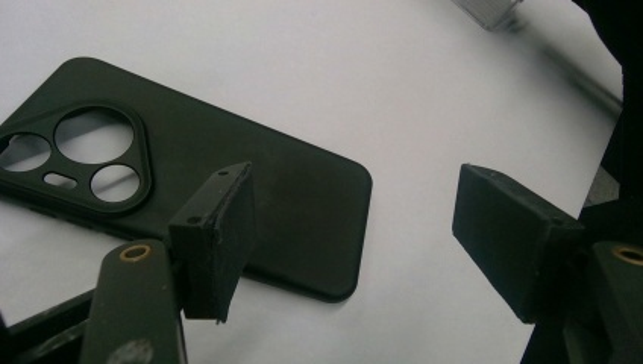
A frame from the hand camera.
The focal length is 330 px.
Along the viewing direction, how far away is the black phone case seen at (294,199)? Answer in a sentence. Answer: The depth is 16.2 cm.
Along the viewing direction, how far away is pixel (52,290)? Answer in a sentence. Answer: The depth is 12.2 cm.
Along the viewing direction, how far away is pixel (323,163)? Answer in a sentence. Answer: The depth is 17.7 cm.
Along the viewing direction, how far away is pixel (0,112)? Answer in a sentence. Answer: The depth is 14.5 cm.
Along the viewing direction, how far away is pixel (461,147)? Answer in a sentence. Answer: The depth is 23.8 cm.
Along the viewing direction, how far away is pixel (273,288)? Answer in a sentence. Answer: The depth is 14.9 cm.
pixel (191,325) further from lens than pixel (310,135)
Write 1 for yes and 0 for no. Answer: 0
Between pixel (191,325) and pixel (461,147), what's the distance? Tell me briefly. Answer: About 20.5 cm apart.
